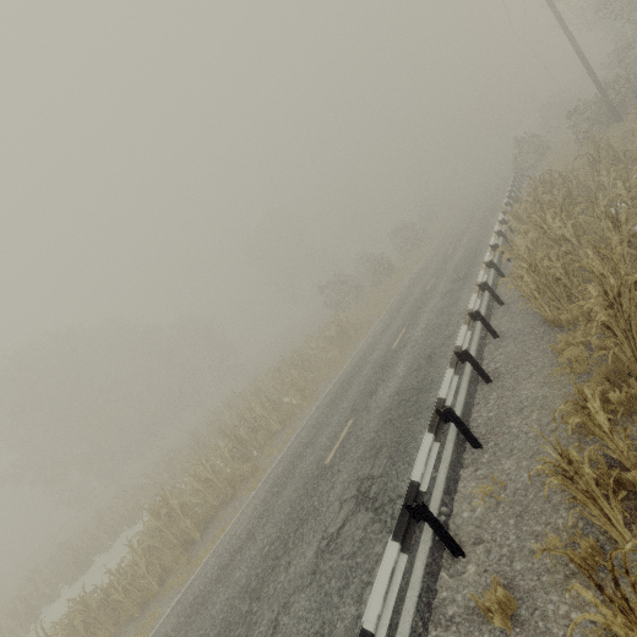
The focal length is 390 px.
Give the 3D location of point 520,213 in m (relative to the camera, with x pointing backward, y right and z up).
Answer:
(-12.79, 6.41, 3.38)

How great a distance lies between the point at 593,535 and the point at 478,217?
27116 mm

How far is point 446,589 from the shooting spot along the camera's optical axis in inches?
197

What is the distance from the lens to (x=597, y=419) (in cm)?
462

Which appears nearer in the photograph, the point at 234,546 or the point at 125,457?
the point at 234,546

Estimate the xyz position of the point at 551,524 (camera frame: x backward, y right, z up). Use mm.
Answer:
(-4853, 2714, -2405)

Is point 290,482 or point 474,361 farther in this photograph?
point 290,482

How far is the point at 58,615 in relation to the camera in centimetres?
1929

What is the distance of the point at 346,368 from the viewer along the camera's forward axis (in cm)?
1770

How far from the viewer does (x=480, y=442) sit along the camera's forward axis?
700 cm

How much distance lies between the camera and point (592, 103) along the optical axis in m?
23.1

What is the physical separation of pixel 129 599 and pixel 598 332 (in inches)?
517

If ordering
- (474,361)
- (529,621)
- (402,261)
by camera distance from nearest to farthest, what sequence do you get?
(529,621), (474,361), (402,261)

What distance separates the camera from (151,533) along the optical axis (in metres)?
13.1

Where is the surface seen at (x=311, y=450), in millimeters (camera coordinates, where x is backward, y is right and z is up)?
(-11558, -227, -3804)

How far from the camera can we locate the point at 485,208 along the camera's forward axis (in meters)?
29.6

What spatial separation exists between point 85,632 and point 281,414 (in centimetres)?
934

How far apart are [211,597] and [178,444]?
103 feet

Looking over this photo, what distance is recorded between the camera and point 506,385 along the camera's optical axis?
26.3 feet

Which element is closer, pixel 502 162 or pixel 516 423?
pixel 516 423

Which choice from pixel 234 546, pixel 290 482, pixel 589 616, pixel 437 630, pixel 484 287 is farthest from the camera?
pixel 484 287
